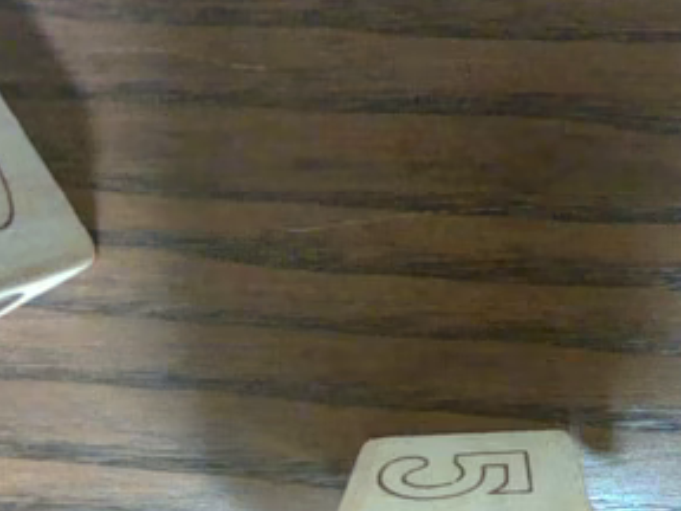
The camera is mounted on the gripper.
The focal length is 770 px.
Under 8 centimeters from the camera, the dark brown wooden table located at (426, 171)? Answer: No
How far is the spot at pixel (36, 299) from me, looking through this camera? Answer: 11.6 centimeters, roughly.
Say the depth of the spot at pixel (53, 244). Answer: Somewhere near 10.3 centimeters.
